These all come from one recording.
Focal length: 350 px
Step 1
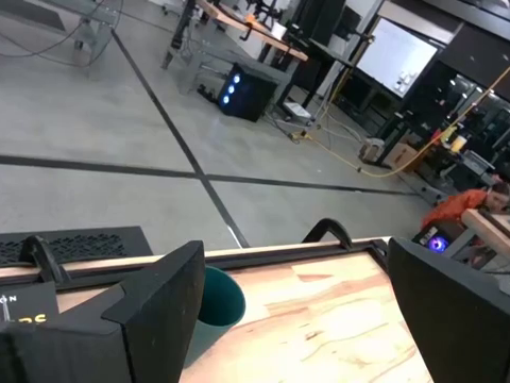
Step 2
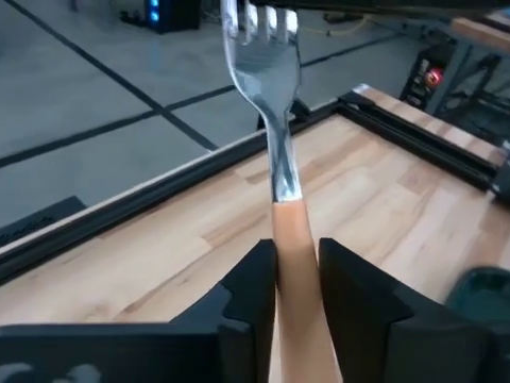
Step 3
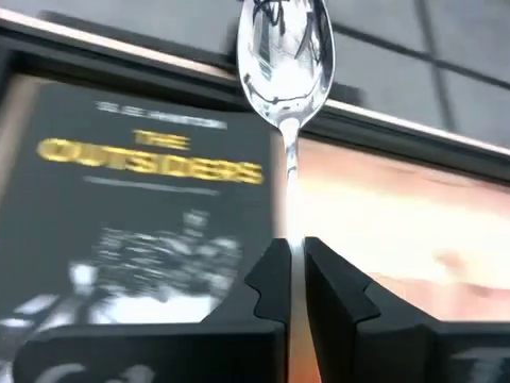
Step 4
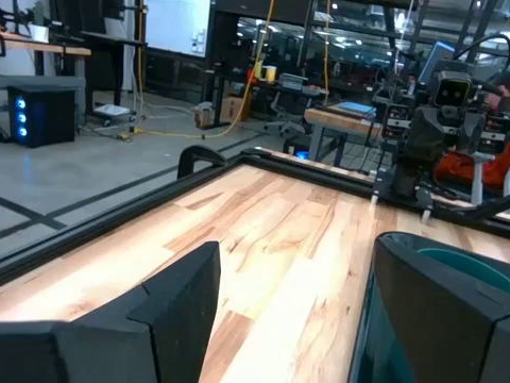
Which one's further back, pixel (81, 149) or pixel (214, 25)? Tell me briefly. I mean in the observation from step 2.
Farther: pixel (214, 25)
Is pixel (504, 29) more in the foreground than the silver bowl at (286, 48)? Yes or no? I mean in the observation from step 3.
no
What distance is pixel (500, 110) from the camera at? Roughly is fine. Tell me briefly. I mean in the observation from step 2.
2.6 m or so.
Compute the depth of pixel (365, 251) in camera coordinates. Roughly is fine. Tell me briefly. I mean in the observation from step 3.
Looks like 0.2 m.
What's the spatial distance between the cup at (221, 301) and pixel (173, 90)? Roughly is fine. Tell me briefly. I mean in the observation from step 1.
Estimated: 3.3 m.
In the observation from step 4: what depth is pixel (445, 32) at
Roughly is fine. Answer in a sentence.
The camera is 4.2 m from pixel (445, 32).
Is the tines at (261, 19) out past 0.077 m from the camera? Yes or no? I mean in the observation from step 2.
yes
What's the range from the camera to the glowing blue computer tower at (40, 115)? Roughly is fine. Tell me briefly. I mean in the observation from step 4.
Depth: 2.9 m.
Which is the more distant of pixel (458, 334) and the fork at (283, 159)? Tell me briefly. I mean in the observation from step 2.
The fork at (283, 159).
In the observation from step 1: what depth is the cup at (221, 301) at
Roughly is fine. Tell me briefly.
Close to 0.4 m.
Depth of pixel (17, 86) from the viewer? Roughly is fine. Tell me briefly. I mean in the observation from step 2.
Roughly 2.1 m from the viewpoint.
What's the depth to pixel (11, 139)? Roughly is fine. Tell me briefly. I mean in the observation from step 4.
Approximately 3.0 m.
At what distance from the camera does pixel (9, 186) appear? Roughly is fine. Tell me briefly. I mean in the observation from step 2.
1.5 m.
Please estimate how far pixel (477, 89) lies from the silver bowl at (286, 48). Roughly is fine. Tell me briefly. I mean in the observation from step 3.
Somewhere around 2.1 m.
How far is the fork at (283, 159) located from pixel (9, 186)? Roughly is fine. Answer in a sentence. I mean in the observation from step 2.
They're about 1.8 m apart.
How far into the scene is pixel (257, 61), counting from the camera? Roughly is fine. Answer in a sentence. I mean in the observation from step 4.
That's 4.2 m.
